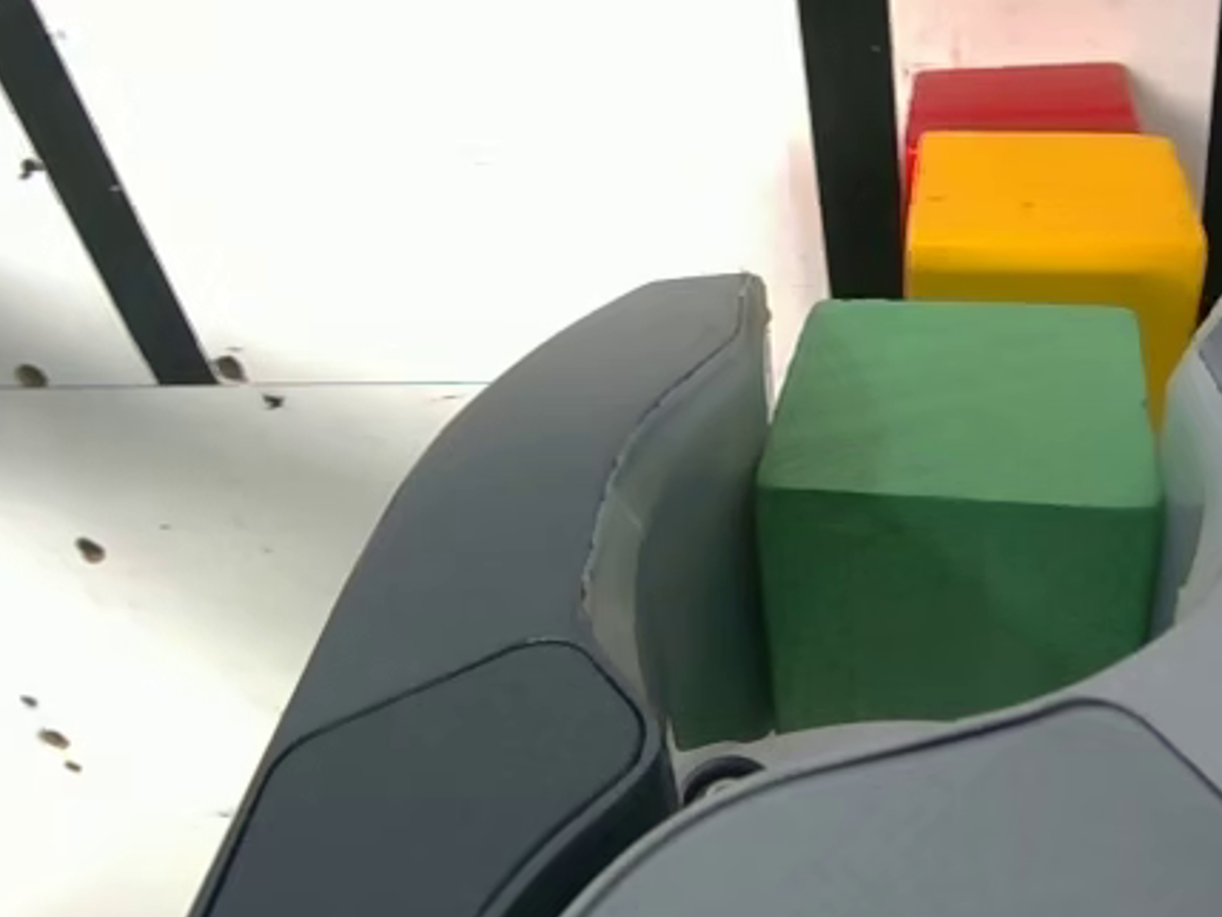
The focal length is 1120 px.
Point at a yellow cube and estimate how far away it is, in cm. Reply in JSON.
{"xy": [1018, 217], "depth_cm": 15.1}
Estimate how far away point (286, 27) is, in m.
0.24
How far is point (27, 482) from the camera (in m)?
0.34
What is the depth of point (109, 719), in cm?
40.1
